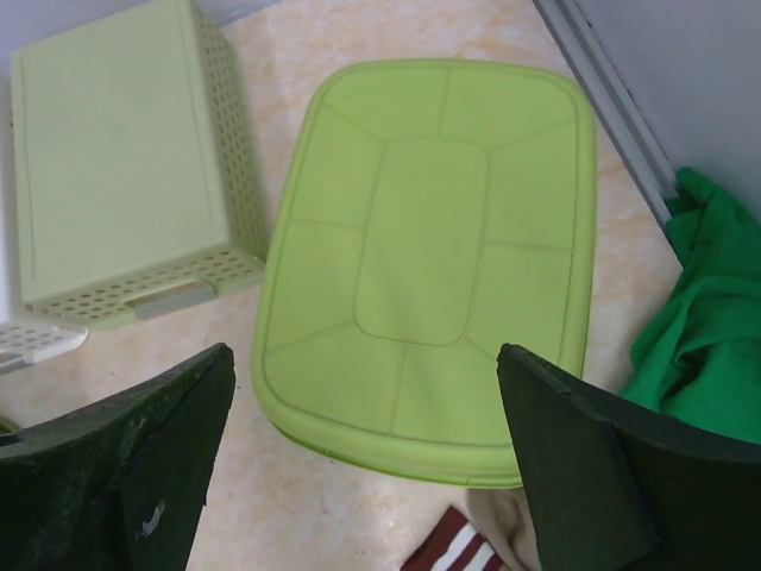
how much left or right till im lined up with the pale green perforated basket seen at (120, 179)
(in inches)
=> Around 8.6 inches left.
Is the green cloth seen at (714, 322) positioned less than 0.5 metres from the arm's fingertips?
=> yes
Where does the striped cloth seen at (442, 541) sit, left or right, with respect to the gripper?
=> Right, as far as I can tell.
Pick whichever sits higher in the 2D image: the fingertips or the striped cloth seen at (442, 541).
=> The fingertips are higher in the 2D image.
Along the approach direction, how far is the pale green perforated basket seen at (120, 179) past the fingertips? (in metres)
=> About 0.249 metres along the axis.
